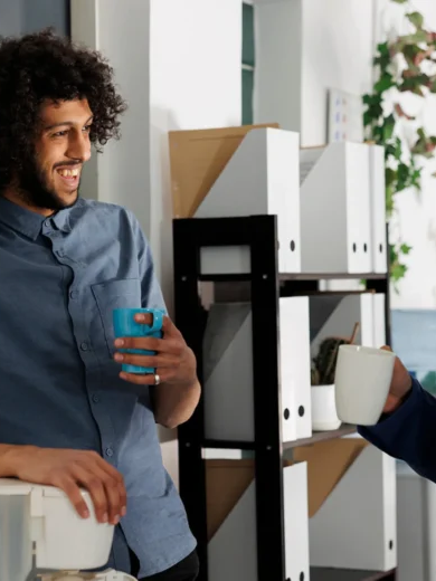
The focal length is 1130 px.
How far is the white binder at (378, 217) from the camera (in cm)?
298.2
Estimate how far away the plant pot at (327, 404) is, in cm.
279.7
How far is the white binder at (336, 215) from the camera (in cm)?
287.5
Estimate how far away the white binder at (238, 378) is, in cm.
256.6
